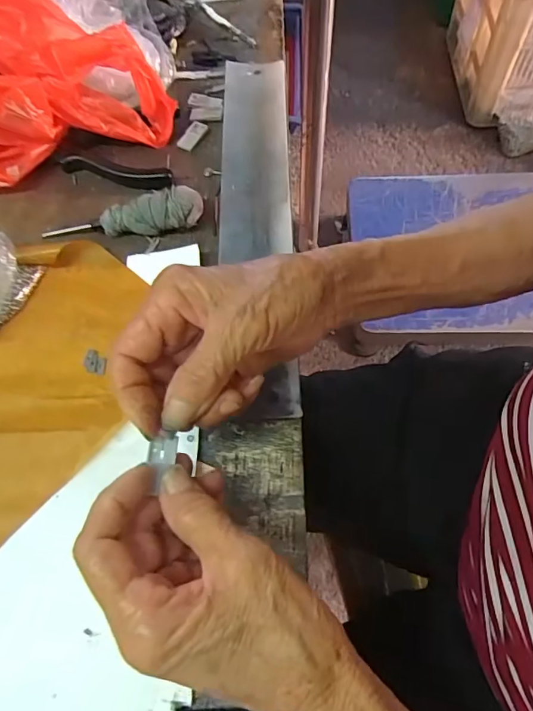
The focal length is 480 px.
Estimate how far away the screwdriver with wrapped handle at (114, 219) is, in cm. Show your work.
Edge pixels: (44, 238), (202, 199)
Physical size ≈ 12.0 cm
Size in pixels = √((202 - 44)² + (238 - 199)²) = 163 px
Depth = focal length · physical size / size in pixels = 480 · 12.0 / 163 = 35.3 cm
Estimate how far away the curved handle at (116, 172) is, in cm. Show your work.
Edge pixels: (60, 165), (173, 181)
Physical size ≈ 9.1 cm
Size in pixels = √((173 - 60)² + (181 - 165)²) = 114 px
Depth = focal length · physical size / size in pixels = 480 · 9.1 / 114 = 38.3 cm
